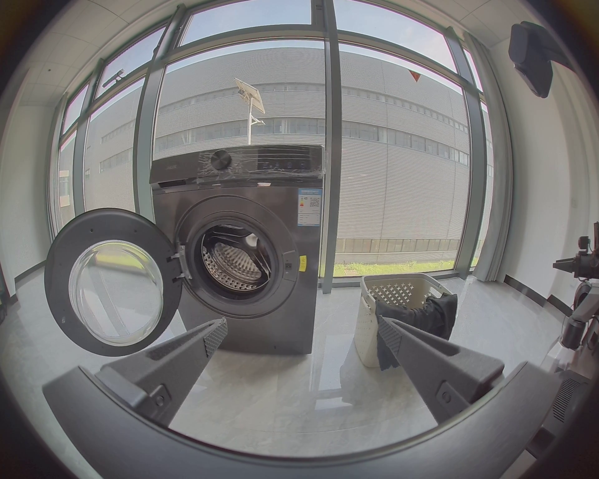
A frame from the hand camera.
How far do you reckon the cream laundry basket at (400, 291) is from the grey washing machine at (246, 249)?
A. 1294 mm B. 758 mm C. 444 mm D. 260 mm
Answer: B
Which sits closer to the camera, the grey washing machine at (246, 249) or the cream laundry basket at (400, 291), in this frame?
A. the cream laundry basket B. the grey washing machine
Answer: B
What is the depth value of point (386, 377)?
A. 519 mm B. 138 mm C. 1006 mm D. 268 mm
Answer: A
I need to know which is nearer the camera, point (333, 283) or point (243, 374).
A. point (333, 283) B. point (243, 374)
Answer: B
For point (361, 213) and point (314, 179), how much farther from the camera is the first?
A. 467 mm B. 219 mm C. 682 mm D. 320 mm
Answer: C
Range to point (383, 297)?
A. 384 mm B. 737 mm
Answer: B
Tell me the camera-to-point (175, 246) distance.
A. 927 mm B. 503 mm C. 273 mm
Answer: B
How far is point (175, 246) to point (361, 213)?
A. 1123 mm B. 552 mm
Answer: A
